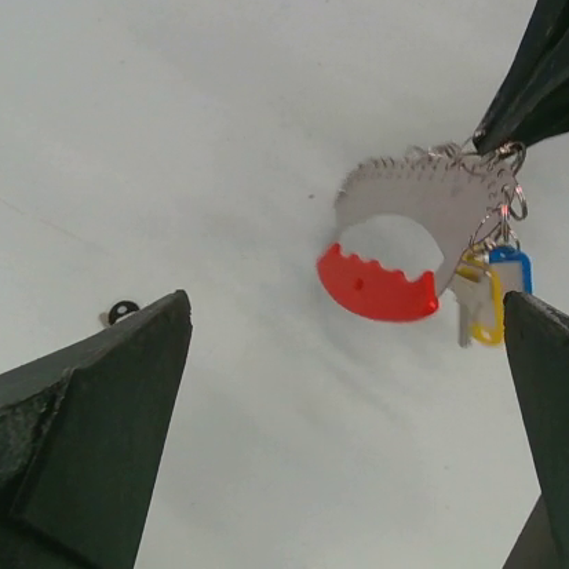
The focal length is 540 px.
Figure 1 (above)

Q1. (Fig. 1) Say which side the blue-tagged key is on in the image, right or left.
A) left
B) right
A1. B) right

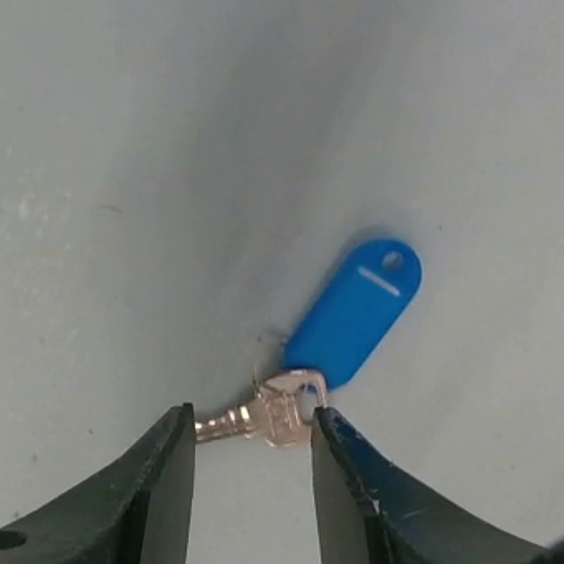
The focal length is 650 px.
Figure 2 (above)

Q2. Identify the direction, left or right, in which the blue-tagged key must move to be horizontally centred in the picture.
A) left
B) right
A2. A) left

